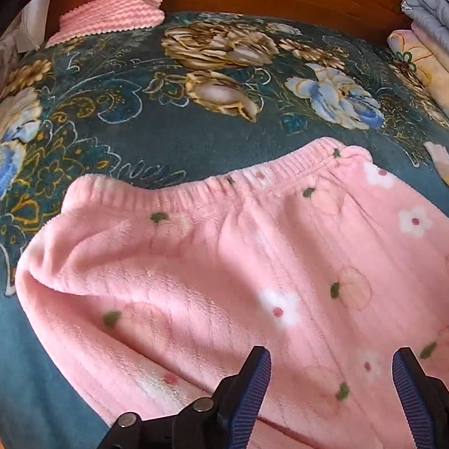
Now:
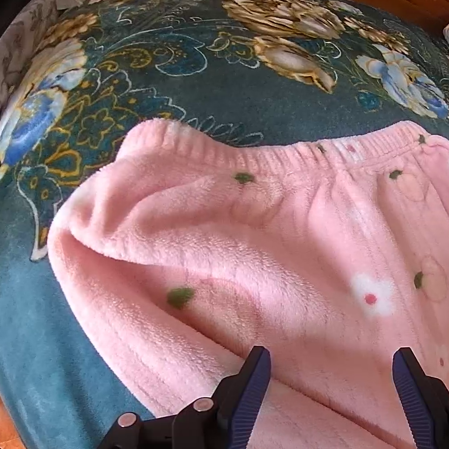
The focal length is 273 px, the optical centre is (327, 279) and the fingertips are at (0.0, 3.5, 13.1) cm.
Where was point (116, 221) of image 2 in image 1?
[60, 263]
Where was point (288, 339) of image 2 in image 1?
[198, 348]
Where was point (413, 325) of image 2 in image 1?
[322, 332]
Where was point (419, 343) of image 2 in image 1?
[330, 350]
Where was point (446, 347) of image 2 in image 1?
[373, 351]
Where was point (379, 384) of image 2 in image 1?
[292, 389]
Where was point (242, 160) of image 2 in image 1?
[157, 202]
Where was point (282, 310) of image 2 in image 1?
[190, 323]
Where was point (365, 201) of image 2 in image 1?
[269, 223]
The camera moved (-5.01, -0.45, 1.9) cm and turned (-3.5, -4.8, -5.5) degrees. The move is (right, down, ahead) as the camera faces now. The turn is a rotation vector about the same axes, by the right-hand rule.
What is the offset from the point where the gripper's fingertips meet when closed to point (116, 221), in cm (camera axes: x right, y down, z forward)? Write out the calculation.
In image 1: (60, 263)
Lens distortion: too large to triangulate
Depth ~ 9.1 cm
Right of the camera ~ -9.3 cm
Down from the camera ~ -2.5 cm
Offset = (right, down, depth) - fingertips = (-9.3, -2.5, 9.1) - (0.0, 3.5, 13.1) = (-9.3, -6.0, -4.0) cm
Would the fingertips close on that exact spot? no
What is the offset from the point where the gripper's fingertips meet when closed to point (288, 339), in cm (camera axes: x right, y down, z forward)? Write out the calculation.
In image 1: (198, 348)
Lens distortion: too large to triangulate
Depth ~ 13.7 cm
Right of the camera = (x - centre x) * depth / focal length = (288 - 327) * 13.7 / 273 = -2.0 cm
Down from the camera = (y - centre y) * depth / focal length = (339 - 279) * 13.7 / 273 = 3.0 cm
Offset = (right, down, depth) - fingertips = (-2.0, 3.0, 13.7) - (0.0, 3.5, 13.1) = (-2.0, -0.5, 0.6) cm
Would the fingertips close on that exact spot? maybe
